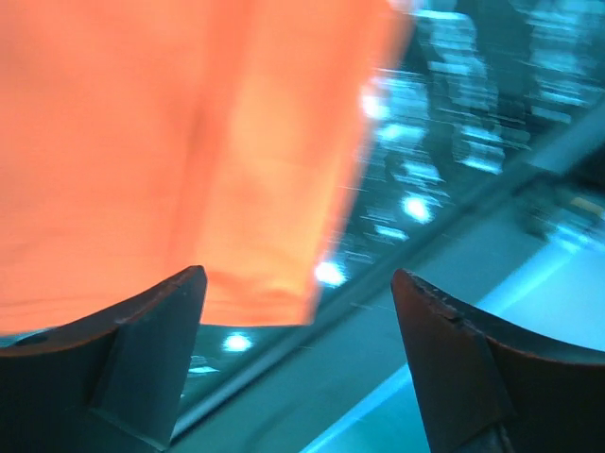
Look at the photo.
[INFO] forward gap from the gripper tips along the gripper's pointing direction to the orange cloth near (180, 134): 10.1 cm
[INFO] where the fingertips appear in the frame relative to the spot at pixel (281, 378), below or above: above
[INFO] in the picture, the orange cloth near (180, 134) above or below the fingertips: above
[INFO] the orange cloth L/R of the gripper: left
